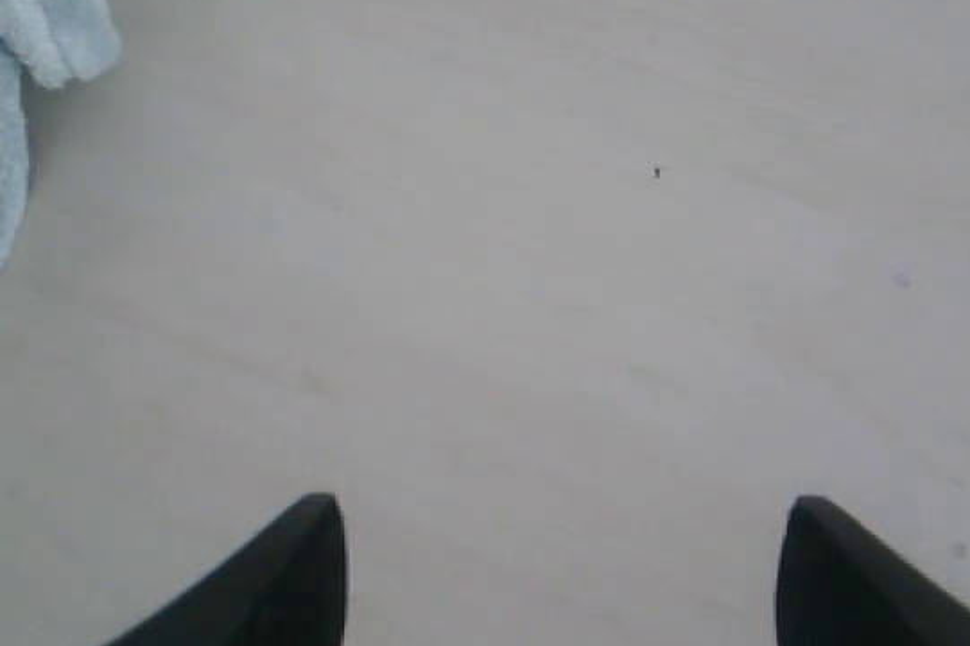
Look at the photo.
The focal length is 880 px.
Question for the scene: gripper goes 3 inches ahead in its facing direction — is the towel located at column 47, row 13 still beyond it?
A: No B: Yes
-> B
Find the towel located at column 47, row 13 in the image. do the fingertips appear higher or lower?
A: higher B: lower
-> B
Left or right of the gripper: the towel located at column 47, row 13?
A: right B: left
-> B
